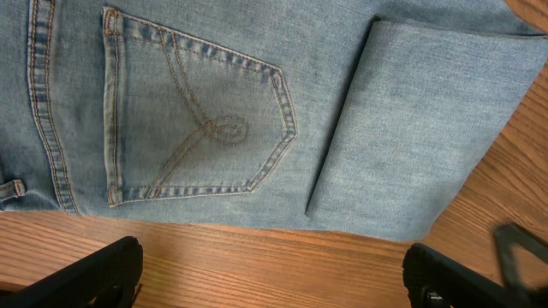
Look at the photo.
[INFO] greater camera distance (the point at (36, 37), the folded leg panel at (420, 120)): the folded leg panel at (420, 120)
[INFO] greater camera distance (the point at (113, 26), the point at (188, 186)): the point at (188, 186)
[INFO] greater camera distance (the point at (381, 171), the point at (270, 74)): the point at (381, 171)
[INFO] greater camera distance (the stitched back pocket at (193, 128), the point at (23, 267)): the point at (23, 267)
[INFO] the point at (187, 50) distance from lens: 0.190 meters
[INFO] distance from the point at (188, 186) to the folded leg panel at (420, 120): 0.200 meters
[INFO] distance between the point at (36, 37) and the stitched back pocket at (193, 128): 0.108 meters
